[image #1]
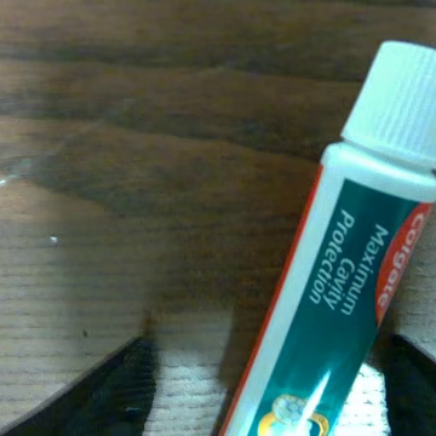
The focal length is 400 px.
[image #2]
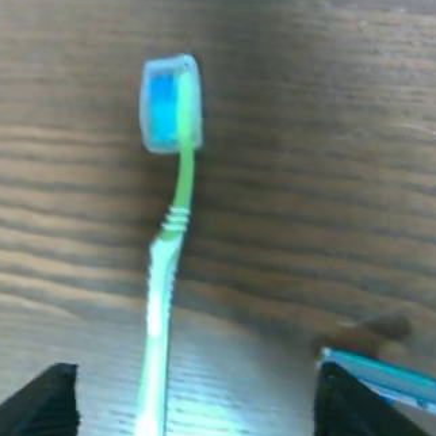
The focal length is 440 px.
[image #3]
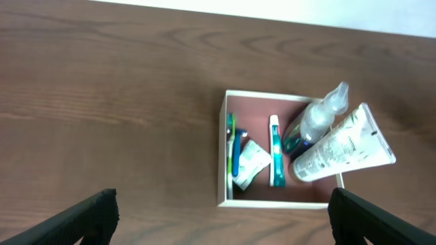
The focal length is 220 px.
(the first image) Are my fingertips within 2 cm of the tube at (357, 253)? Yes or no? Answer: no
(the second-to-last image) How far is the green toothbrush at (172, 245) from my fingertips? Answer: 9.6 cm
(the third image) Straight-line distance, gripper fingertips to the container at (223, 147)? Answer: 28.7 cm
